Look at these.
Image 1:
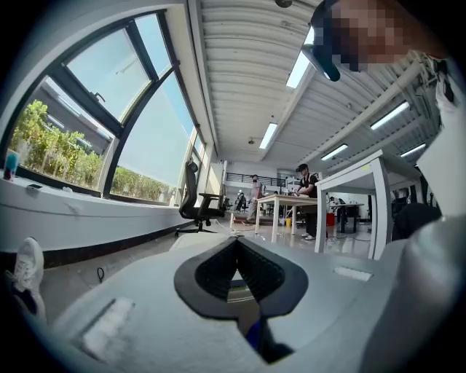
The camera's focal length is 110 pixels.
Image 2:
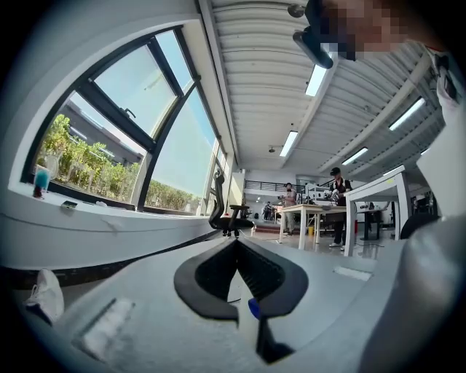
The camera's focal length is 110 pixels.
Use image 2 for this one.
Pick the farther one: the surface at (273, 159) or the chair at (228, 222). the surface at (273, 159)
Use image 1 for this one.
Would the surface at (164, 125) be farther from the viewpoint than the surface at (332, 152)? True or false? false
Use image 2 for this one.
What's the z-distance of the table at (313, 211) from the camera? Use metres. about 1.45 meters
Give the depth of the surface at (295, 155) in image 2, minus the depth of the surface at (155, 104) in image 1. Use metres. 2.64 meters
